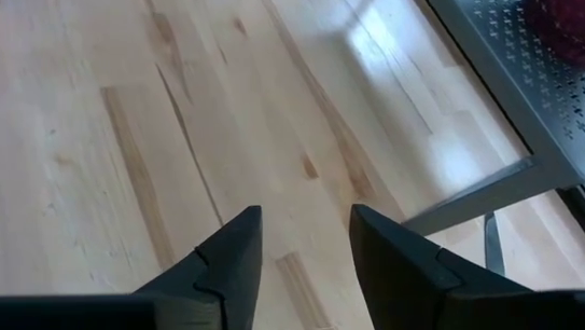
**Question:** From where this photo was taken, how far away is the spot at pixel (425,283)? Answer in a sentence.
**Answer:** From the lens, the spot at pixel (425,283) is about 6.4 centimetres away.

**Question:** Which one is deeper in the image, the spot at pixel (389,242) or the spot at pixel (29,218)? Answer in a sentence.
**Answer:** In terms of distance to the camera, between the spot at pixel (29,218) and the spot at pixel (389,242) the larger belongs to the spot at pixel (29,218).

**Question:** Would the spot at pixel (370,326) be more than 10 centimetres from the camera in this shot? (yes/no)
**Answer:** yes

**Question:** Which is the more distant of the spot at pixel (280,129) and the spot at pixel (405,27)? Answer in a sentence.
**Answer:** Comparing the spot at pixel (280,129) with the spot at pixel (405,27), the object at greater depth is the spot at pixel (405,27).

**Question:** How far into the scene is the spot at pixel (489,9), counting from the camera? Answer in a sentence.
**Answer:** Measured from the camera, the spot at pixel (489,9) is 20.8 centimetres away.

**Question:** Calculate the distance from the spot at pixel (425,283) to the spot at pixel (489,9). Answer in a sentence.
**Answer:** The straight-line distance between the spot at pixel (425,283) and the spot at pixel (489,9) is 20.4 centimetres.

